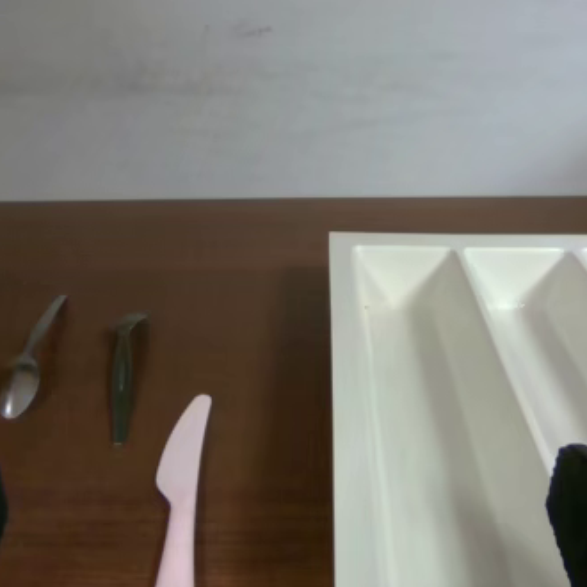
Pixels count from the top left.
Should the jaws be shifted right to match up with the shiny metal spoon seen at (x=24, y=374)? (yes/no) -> No
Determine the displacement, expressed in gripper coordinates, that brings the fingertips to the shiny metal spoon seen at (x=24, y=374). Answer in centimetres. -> You'd move 16.2 cm to the left, 14.4 cm down and 22.8 cm forward.
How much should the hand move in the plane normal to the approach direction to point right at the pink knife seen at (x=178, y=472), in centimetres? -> To line the gripper up with the pink knife seen at (x=178, y=472) in its own frame, it should move 5.4 cm to the left and 15.6 cm down.
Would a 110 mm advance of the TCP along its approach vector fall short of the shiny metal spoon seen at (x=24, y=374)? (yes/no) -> Yes
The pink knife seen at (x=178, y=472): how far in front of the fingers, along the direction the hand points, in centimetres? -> Something like 15.7 cm.
